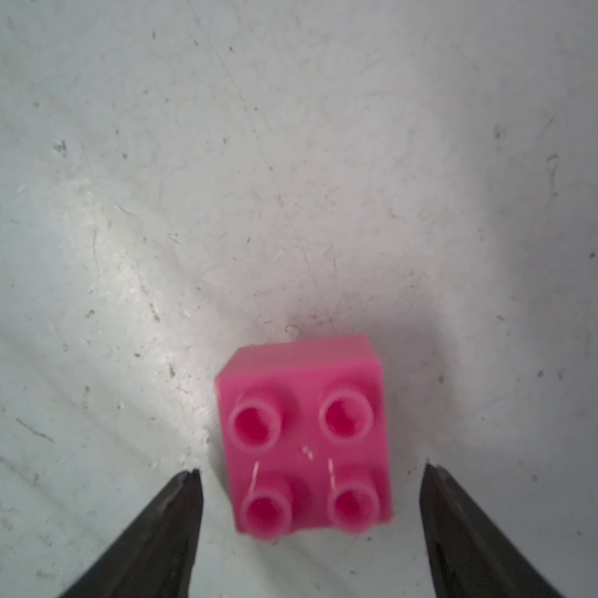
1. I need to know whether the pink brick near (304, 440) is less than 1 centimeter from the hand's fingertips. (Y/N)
N.
